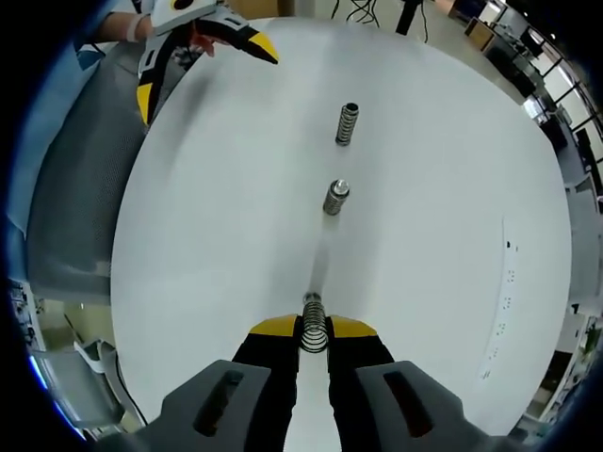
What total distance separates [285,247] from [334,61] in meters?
0.294

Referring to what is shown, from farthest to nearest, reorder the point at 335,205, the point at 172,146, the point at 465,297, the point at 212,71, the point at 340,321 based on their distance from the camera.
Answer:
the point at 212,71 > the point at 172,146 > the point at 465,297 > the point at 335,205 > the point at 340,321

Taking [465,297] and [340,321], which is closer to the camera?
[340,321]

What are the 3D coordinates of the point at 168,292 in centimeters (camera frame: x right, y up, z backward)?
(-16.0, -7.1, -17.8)

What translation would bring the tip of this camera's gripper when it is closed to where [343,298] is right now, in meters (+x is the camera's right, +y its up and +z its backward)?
(0.028, -0.004, -0.055)

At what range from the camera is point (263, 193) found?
0.196 m

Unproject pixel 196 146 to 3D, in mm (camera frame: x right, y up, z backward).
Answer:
(-141, 104, -205)

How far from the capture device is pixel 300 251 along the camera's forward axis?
0.187 meters

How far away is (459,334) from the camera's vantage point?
0.173m

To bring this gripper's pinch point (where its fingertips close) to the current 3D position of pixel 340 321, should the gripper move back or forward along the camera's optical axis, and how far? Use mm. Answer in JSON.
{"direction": "back", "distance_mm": 24}

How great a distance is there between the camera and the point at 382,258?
0.614 ft

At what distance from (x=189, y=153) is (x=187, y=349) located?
9.26 inches

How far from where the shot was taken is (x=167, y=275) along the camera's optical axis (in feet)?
0.592

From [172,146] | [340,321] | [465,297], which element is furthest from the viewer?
[172,146]

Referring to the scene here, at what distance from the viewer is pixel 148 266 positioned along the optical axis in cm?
18.1

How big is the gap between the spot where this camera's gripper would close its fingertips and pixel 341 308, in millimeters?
62

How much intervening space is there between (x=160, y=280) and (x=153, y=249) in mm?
39

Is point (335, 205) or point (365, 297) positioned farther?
point (365, 297)

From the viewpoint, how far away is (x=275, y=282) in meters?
0.183

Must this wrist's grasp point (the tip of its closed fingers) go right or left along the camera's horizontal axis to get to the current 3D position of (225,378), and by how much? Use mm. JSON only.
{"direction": "left", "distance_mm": 32}

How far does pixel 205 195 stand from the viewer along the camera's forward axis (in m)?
0.195

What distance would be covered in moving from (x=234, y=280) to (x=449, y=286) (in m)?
0.236

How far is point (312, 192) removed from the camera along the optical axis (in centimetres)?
19.6

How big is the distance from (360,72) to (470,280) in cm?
33.3

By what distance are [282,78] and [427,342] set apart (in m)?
0.389

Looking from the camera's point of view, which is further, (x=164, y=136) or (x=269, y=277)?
(x=164, y=136)

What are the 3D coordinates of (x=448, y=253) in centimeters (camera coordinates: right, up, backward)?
(16.0, -2.7, -18.9)
